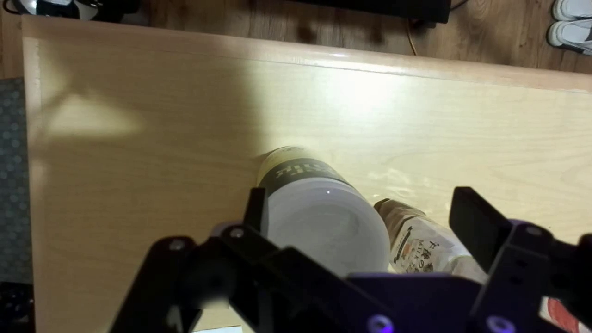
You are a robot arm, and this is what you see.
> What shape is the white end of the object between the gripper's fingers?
It is round.
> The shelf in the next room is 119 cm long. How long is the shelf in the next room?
119 cm
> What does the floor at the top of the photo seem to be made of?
It seems to be made of wood or a wood-look material.
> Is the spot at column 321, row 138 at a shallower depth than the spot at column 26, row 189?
yes
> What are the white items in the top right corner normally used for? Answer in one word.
Walking
